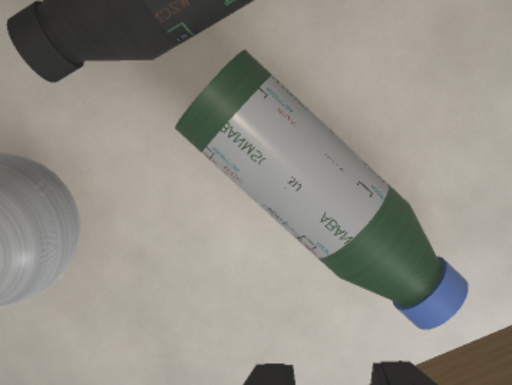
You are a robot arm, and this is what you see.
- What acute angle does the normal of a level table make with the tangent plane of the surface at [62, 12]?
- 62°
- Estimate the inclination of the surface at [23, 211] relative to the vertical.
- 38°
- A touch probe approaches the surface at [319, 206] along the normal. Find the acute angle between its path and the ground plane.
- 85°
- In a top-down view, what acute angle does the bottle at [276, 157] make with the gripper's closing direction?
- 44°
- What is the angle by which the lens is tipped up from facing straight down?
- 14°
